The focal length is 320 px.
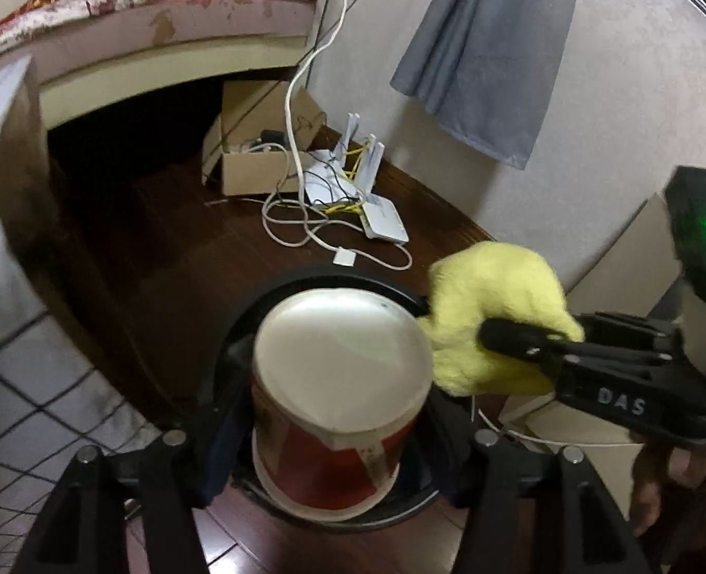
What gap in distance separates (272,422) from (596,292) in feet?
2.232

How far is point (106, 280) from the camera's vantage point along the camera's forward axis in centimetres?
47.4

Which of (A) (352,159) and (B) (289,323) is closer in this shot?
(B) (289,323)

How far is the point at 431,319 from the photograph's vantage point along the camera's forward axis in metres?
0.158

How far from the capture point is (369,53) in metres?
0.672

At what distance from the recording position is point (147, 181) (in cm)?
66.6

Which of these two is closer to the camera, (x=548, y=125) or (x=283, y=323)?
(x=283, y=323)

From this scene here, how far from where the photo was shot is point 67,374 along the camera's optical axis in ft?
0.246

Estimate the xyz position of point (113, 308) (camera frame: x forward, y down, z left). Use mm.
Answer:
(364, 30, 347)

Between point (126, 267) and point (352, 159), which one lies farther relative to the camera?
point (352, 159)

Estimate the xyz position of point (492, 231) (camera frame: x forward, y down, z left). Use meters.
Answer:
(0.738, -0.140, -0.353)

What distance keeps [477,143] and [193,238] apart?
579mm

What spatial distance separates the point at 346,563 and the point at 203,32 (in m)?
0.993

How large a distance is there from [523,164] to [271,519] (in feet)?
2.227

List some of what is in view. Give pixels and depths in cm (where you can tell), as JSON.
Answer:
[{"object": "red-and-white canister", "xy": [338, 406], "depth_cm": 7.9}, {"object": "round black bin", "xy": [338, 284]}]

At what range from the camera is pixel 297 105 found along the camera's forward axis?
74.0cm

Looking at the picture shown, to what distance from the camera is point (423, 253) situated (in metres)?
0.751

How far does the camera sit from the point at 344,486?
3.59 inches
